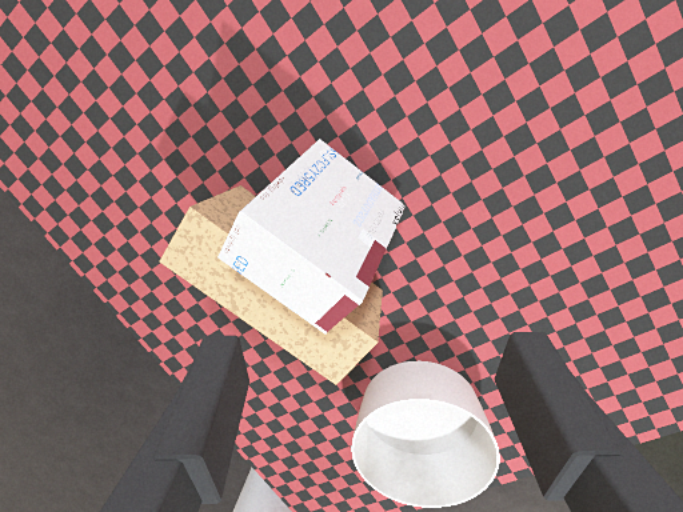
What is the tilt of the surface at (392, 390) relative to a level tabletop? Approximately 85 deg.
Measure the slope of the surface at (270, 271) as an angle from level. Approximately 22 deg.
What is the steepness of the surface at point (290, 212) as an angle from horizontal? Approximately 68 deg.
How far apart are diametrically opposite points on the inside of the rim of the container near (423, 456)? Approximately 10.2 cm.
